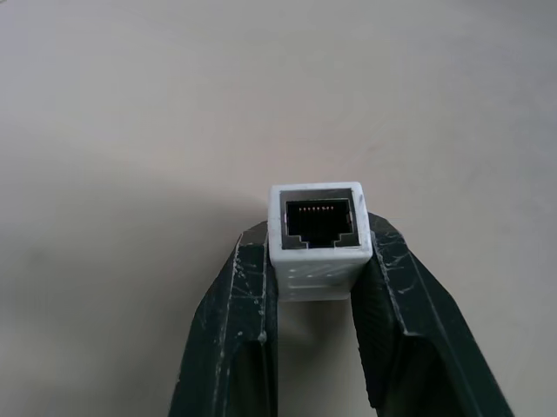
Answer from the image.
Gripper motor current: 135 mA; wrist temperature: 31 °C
Is the point at (374, 157) at less than 200 millimeters from the camera? Reply YES or NO. YES
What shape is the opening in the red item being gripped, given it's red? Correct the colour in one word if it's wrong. White
Could you check which is nearer to the camera, the point at (295, 301) or the point at (178, 181)? point at (295, 301)
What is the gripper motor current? The gripper motor current is 135 mA.
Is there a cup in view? No, there is no cup in view.
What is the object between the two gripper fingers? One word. Coupler
Measure the white coupler seen at (318, 222) to the point at (178, 181), straight line. In millimetres, please. Digits only. 52
What's the range from the camera to the point at (233, 304), in millimetres? Digits only. 62
